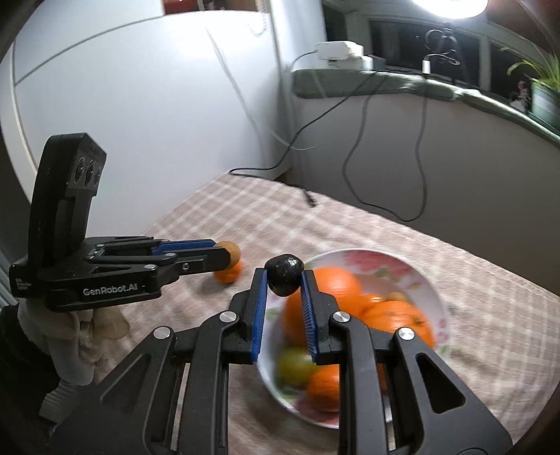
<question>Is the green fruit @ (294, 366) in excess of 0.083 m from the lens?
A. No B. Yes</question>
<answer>B.</answer>
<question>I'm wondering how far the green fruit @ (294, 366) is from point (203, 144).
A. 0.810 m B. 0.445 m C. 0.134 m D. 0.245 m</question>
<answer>B.</answer>
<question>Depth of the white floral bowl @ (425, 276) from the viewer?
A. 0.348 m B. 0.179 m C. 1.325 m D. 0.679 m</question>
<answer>B.</answer>
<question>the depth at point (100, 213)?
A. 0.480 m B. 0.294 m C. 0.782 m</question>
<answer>B.</answer>
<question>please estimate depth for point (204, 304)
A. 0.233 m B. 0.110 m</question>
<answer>A.</answer>
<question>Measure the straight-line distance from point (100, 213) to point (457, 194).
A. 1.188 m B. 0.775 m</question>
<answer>B.</answer>
